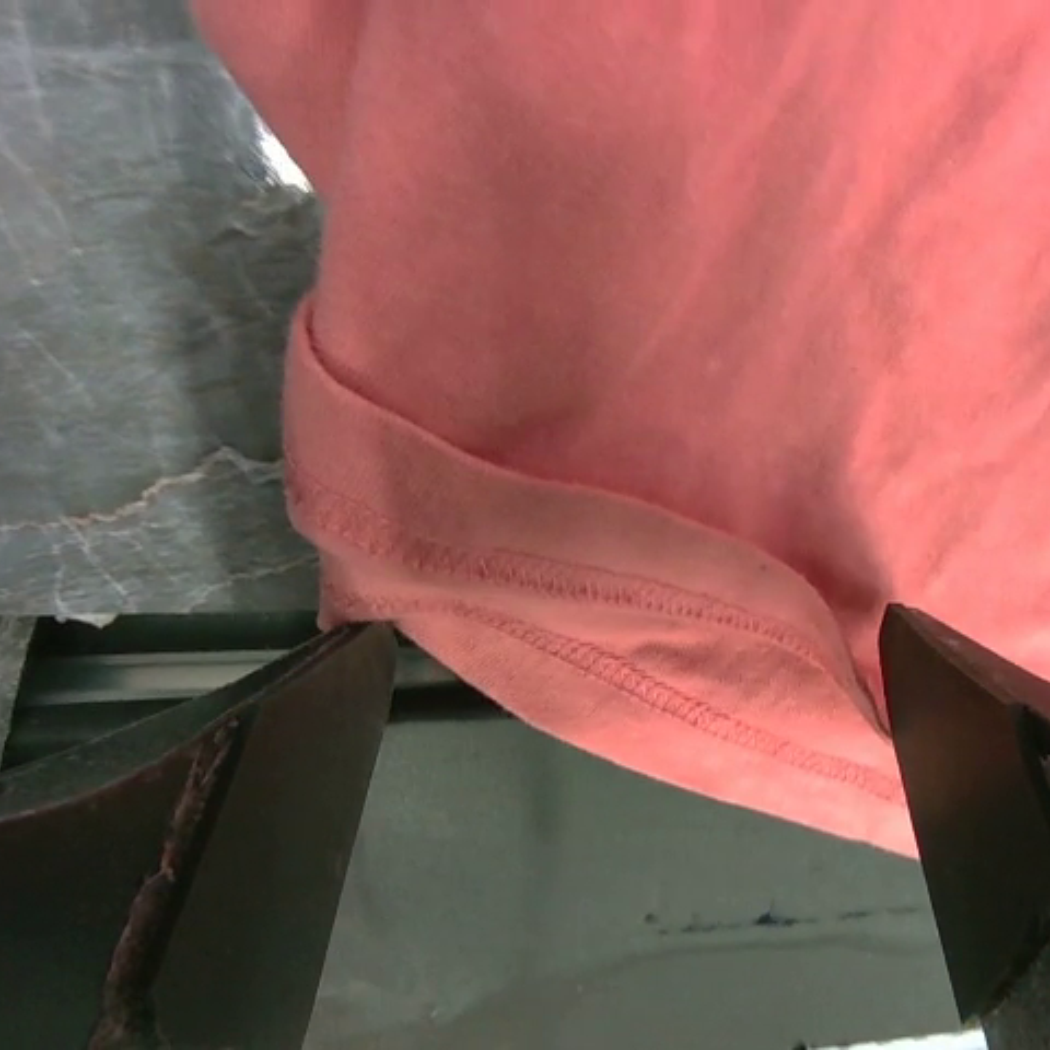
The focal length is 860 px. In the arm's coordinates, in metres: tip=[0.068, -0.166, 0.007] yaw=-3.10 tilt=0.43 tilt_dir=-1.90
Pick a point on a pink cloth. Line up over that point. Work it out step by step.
Pink cloth: pixel (729, 327)
Spot straight below the gripper: (632, 636)
Offset right in the picture ≈ 0.015 m
Offset up in the picture ≈ 0.053 m
Picture right, in the arm's axes = (cos(yaw), sin(yaw)) = (cos(-3.10), sin(-3.10)) = (-0.999, -0.042)
Picture up, in the arm's axes = (-sin(yaw), cos(yaw)) = (0.042, -0.999)
Move = offset right × picture right + offset up × picture up = 0.015 × (-0.999, -0.042) + 0.053 × (0.042, -0.999) = (-0.013, -0.054) m
Target = tip + move = (0.068, -0.166) + (-0.013, -0.054) = (0.055, -0.220) m
Distance to move = √((-0.013)² + (-0.054)²) = 0.056 m
Lined up before moving (within 0.02 m)? 0.056 ≥ 0.02, so no
